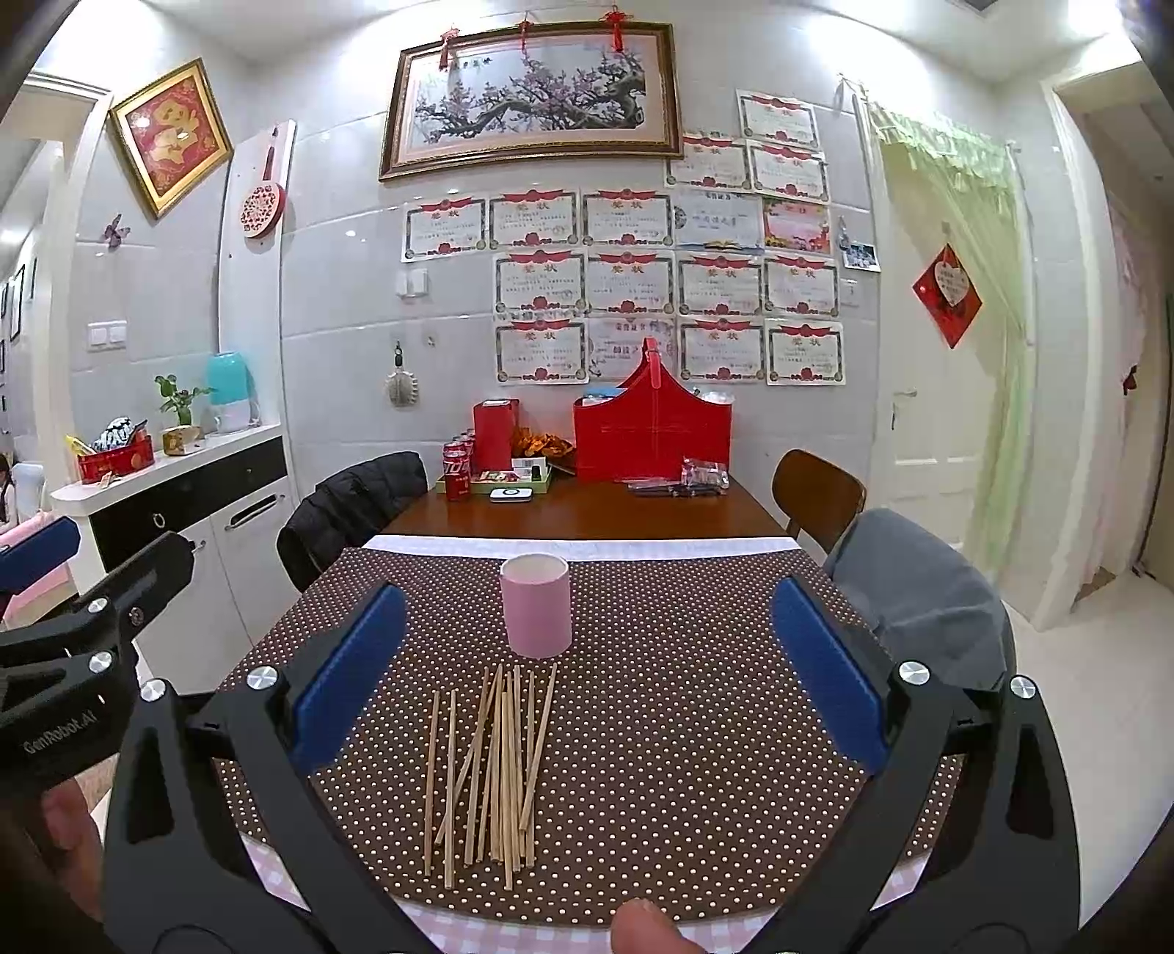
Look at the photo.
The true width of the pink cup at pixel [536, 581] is 77 mm.
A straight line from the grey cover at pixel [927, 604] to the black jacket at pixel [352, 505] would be 1100 mm long.
